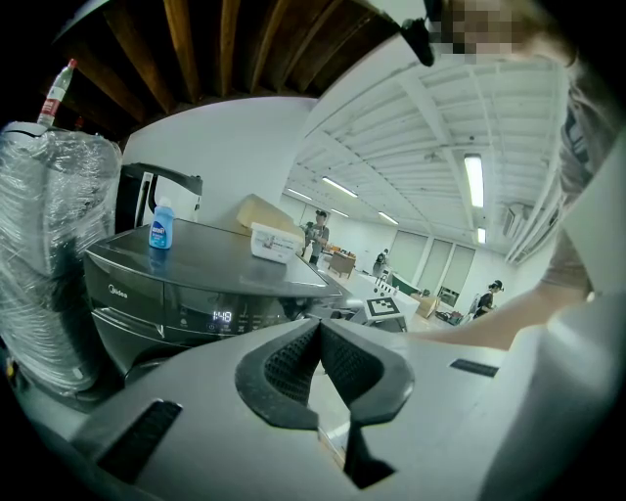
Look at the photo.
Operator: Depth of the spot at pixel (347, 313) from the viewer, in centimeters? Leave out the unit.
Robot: 26.3
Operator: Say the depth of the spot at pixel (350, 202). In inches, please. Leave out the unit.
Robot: 197.7
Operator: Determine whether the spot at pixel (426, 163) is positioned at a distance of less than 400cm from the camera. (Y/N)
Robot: Y
